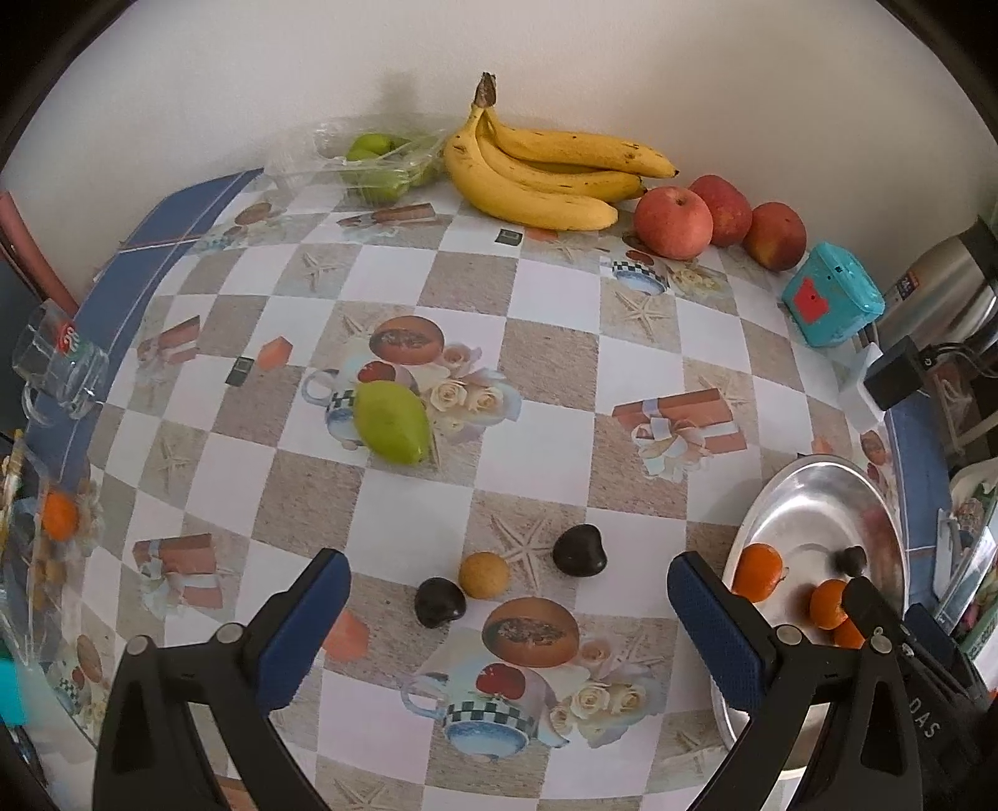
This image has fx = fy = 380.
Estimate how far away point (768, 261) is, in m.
0.309
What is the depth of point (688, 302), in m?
0.280
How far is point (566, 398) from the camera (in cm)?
24.1
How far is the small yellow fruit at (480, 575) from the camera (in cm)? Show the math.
Actual size ≈ 2.5 cm
Edge pixels: (459, 575), (509, 575)
Size in pixels = 509 − 459 = 50 px
Distance from the camera = focal length × actual size / size in pixels = 380 × 2.5 / 50 = 19.0 cm
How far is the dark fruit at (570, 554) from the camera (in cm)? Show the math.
Actual size ≈ 2.6 cm
Edge pixels: (552, 559), (602, 546)
Size in pixels = √((602 − 552)² + (559 − 546)²) = 52 px
Distance from the camera = focal length × actual size / size in pixels = 380 × 2.6 / 52 = 19.0 cm
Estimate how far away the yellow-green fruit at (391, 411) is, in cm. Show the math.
Actual size ≈ 4.3 cm
Edge pixels: (391, 382), (391, 461)
Size in pixels = 461 − 382 = 79 px
Distance from the camera = focal length × actual size / size in pixels = 380 × 4.3 / 79 = 20.7 cm
